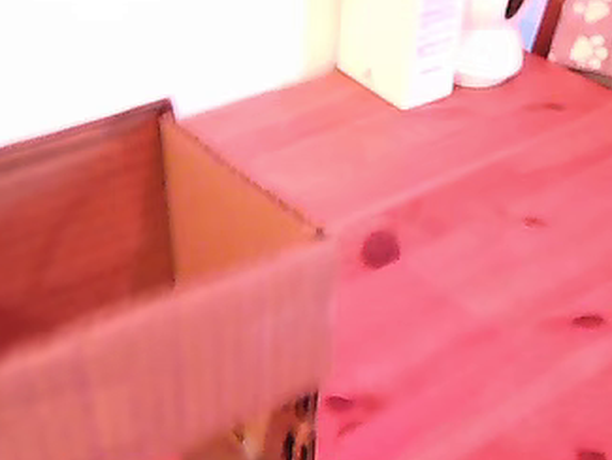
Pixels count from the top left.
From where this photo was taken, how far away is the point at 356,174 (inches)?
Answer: 23.9in
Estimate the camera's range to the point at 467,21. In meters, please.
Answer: 0.654m
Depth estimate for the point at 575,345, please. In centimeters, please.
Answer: 47.2cm
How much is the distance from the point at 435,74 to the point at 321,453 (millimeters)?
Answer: 352mm
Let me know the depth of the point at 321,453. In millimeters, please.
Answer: 408mm
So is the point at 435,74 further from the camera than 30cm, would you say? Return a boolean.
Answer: True
